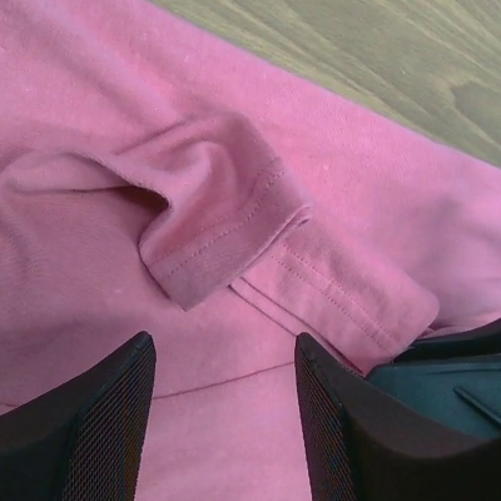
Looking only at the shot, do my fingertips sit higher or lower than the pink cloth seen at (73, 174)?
Lower.
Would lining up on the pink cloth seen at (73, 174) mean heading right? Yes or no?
No.
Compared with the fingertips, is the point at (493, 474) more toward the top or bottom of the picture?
Bottom.
